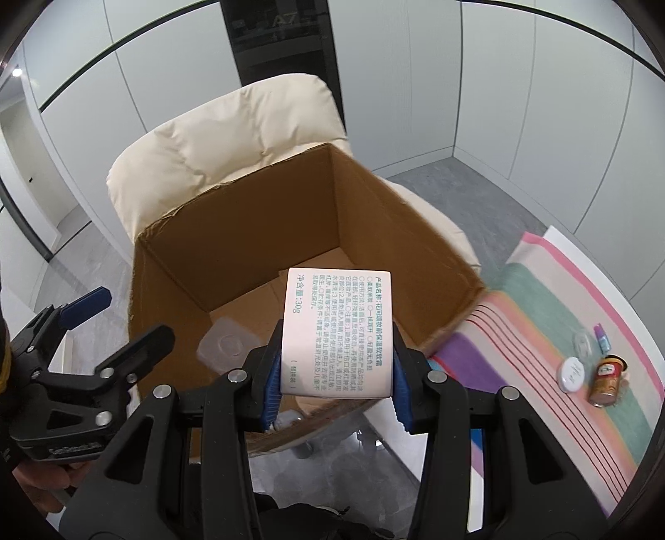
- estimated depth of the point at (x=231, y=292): 42.4 centimeters
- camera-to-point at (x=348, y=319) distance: 9.4 centimeters
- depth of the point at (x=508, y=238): 97.2 centimeters
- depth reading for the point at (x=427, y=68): 90.9 centimeters
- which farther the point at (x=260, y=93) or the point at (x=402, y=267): the point at (x=260, y=93)
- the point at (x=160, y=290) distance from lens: 28.1 centimeters
